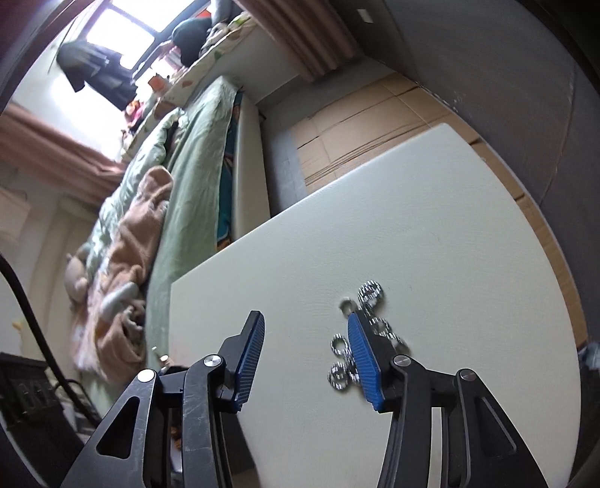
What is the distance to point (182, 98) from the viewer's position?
1.14 metres

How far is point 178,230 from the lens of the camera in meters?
0.42

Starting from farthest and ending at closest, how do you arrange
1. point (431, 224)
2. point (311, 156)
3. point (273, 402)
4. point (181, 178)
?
point (311, 156) → point (181, 178) → point (273, 402) → point (431, 224)

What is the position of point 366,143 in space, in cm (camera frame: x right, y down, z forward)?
(24.3, -44.8, 79.7)

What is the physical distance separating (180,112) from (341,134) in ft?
2.50

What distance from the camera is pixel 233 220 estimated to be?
0.60 meters

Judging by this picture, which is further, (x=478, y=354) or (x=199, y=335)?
(x=199, y=335)

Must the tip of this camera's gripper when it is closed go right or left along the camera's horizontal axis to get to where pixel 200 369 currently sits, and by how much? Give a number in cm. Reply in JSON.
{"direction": "left", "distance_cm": 3.9}

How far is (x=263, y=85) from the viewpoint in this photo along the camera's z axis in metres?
1.22

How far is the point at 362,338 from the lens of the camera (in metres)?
0.09

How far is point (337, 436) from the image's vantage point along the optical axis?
13.3 centimetres

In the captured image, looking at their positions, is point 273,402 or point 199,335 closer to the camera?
point 273,402

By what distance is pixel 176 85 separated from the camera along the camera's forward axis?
3.412 feet

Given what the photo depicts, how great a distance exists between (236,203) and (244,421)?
1.878ft

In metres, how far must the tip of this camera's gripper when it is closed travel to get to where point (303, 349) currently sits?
0.06

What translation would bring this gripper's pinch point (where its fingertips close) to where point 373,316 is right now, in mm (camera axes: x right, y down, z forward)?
(48, 4, 24)

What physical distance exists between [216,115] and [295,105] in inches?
26.06

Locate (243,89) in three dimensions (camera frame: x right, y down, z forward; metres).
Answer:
(-0.396, -1.124, 1.198)

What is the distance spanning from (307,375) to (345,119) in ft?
3.47

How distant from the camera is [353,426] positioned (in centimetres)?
13.1

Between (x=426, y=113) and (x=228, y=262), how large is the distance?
899 millimetres

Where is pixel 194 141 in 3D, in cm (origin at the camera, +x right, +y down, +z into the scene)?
(-35.0, -37.4, 61.2)

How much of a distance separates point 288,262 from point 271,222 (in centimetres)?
5.8

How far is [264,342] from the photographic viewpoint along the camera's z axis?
7.83 inches

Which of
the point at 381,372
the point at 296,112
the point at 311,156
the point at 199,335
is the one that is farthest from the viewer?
the point at 296,112

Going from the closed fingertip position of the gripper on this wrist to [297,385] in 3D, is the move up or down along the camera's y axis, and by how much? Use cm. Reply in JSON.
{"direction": "down", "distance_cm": 6.5}

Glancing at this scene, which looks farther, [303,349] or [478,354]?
[303,349]
